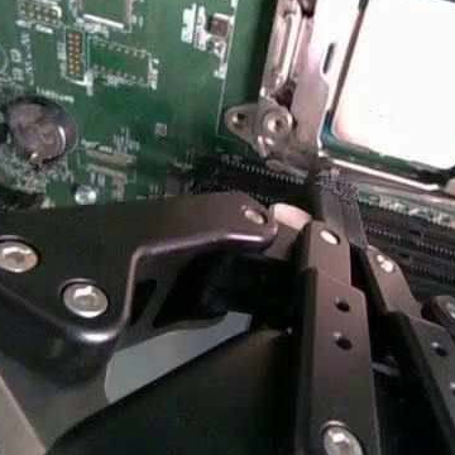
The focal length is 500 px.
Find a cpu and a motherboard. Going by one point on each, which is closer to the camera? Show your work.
Cpu: pixel (427, 76), depth ≈ 13.2 cm
Motherboard: pixel (138, 72), depth ≈ 15.5 cm
Depths: 13.2 < 15.5
Closer to the camera: cpu
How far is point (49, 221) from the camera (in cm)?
8.1
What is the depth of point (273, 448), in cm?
6.7
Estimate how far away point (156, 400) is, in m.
0.07
